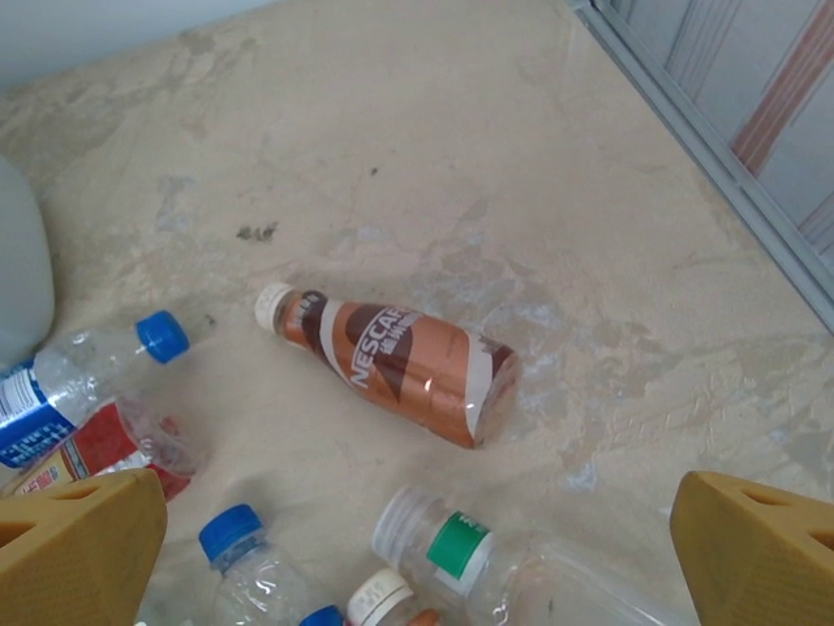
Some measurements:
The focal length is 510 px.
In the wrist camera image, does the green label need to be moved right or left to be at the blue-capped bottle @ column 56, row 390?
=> left
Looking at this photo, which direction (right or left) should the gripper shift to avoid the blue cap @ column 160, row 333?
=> right
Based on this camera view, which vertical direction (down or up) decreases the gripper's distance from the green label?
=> down
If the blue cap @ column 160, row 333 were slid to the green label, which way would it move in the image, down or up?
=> down
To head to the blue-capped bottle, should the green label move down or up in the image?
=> up
